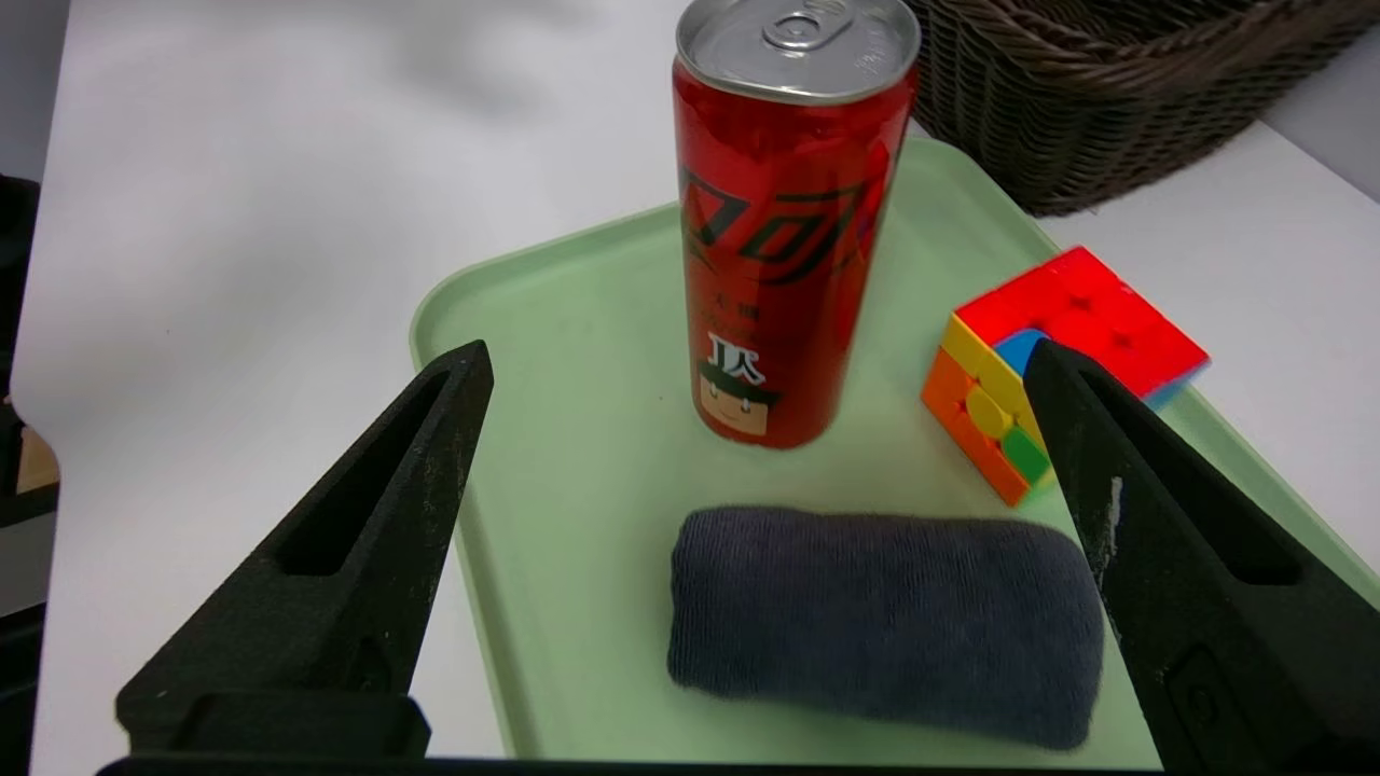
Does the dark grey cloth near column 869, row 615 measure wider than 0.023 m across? Yes.
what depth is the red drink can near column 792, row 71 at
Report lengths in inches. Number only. 5.8
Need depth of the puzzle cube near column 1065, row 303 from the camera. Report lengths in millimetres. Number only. 224
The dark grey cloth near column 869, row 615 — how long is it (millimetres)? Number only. 115
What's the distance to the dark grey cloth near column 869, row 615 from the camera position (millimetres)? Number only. 186
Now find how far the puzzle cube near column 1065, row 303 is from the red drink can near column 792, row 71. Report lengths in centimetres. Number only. 13.2
